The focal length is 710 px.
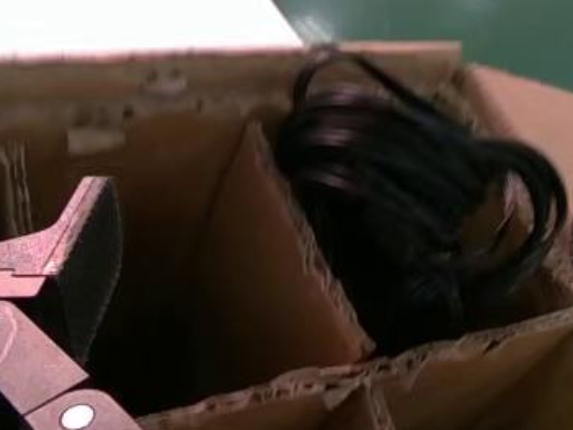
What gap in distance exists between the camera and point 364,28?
1.705 meters

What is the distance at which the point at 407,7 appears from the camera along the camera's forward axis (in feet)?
5.886

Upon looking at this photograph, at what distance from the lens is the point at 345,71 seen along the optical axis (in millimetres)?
238

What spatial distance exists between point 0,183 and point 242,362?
10.3 cm

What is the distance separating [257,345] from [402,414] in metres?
0.061

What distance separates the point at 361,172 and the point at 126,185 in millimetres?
87

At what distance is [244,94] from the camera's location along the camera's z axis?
0.750 feet

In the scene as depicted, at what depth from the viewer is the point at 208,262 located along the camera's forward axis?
27.4cm

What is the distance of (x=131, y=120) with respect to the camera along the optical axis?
0.717 feet

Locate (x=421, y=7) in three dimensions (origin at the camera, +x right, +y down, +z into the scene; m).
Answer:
(0.352, -0.539, 1.811)

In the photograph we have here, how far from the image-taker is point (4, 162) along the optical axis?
0.203m

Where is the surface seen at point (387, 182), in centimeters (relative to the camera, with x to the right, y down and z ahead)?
(2.7, -0.9, 19.2)

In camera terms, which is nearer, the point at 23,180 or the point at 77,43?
the point at 23,180

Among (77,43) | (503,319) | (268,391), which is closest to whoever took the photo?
(268,391)

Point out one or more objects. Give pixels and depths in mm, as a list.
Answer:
- black coil (417, 193): 193 mm

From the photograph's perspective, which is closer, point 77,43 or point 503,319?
point 503,319

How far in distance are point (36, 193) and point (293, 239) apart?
0.081 meters

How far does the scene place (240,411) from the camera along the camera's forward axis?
0.561 ft
